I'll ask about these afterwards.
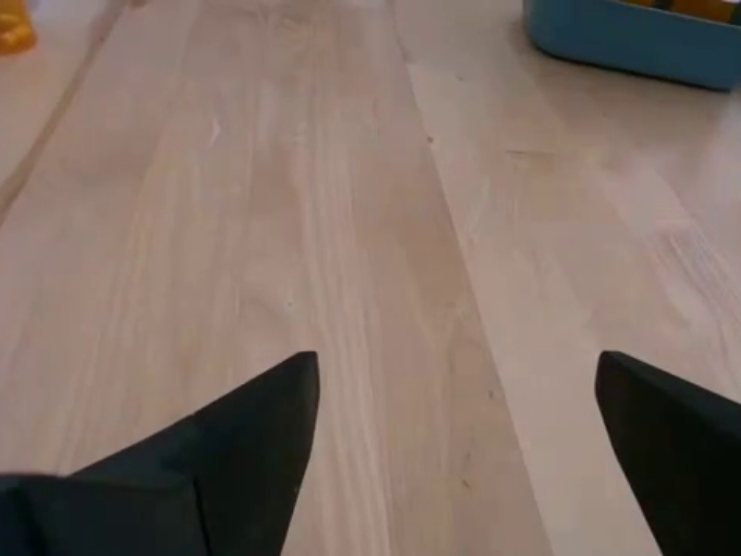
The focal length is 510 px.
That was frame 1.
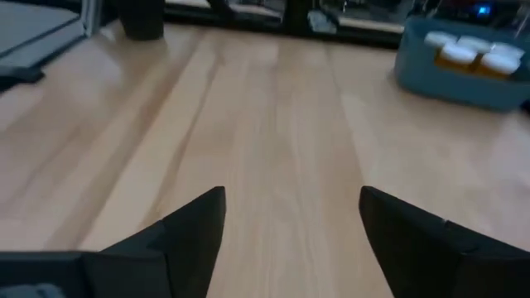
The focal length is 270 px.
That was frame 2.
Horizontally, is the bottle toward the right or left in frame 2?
right
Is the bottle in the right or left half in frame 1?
left
